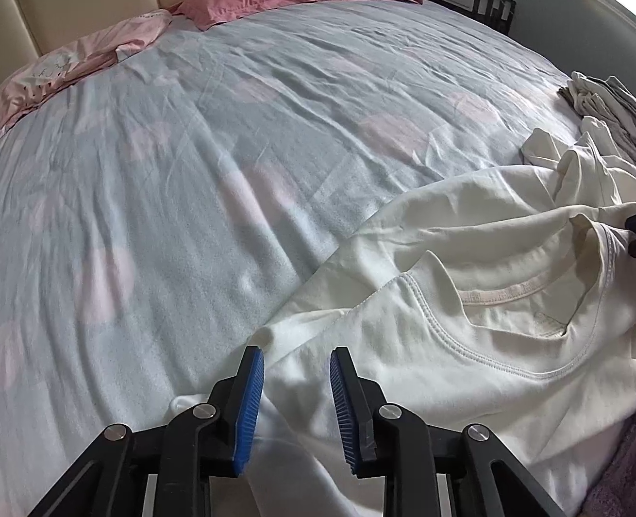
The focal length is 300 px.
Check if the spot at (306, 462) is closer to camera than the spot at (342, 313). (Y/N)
Y
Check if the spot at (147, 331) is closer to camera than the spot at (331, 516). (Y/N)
N
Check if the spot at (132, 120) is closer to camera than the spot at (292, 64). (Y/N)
Y
